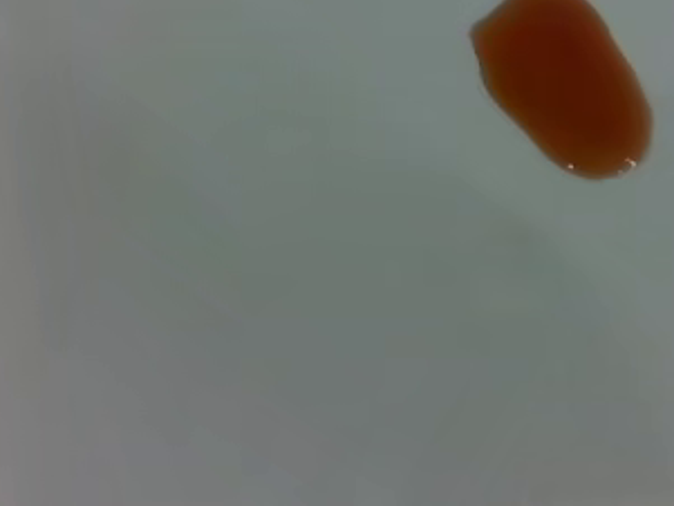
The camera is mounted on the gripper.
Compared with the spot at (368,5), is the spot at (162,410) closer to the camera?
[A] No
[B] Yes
[B]
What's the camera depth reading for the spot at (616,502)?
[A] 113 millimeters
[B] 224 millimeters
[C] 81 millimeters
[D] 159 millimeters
[B]
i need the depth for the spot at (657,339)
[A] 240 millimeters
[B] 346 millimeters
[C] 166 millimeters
[A]
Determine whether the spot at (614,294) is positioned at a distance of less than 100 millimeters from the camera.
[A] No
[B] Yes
[A]
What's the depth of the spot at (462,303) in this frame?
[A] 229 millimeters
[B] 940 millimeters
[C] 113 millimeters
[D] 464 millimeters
[A]
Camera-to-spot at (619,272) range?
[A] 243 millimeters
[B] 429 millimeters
[A]
